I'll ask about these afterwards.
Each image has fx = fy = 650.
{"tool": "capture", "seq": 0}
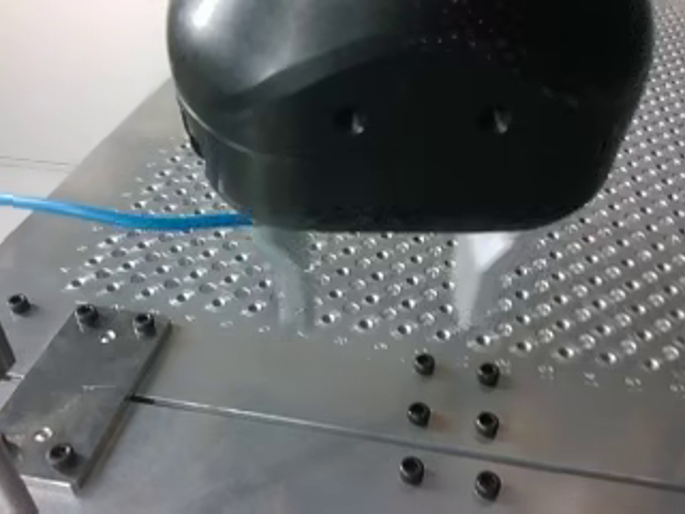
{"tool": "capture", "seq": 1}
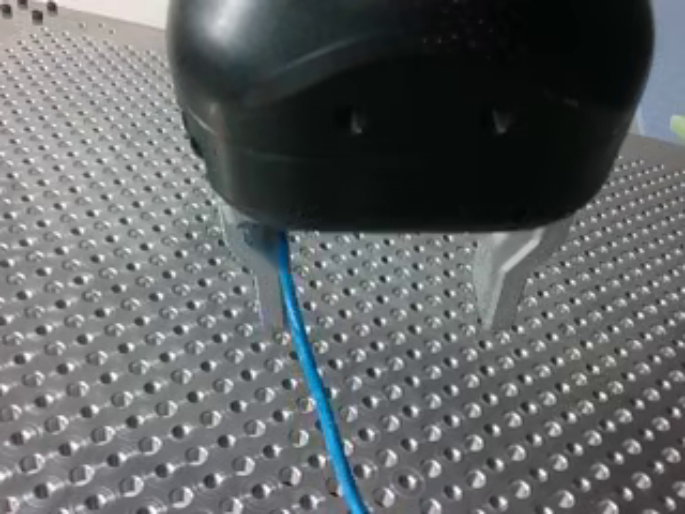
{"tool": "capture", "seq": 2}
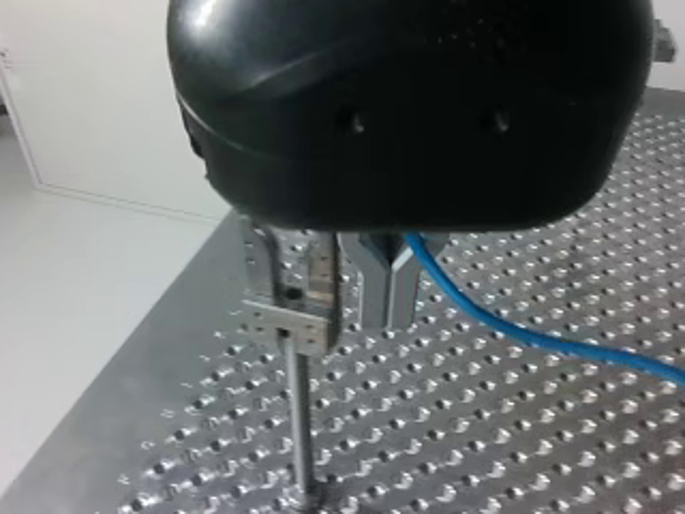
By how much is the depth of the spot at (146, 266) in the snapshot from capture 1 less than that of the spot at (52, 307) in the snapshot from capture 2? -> 107.2 centimeters
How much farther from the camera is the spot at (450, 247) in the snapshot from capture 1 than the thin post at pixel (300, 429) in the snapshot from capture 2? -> 17.4 centimeters
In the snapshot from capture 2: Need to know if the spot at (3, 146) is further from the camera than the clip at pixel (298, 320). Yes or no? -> yes
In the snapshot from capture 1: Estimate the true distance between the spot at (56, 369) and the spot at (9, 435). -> 3.9 centimeters
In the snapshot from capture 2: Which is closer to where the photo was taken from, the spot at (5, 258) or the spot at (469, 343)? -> the spot at (469, 343)
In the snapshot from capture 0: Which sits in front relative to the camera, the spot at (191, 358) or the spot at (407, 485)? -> the spot at (407, 485)
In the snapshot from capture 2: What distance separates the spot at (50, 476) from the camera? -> 30.5 centimeters
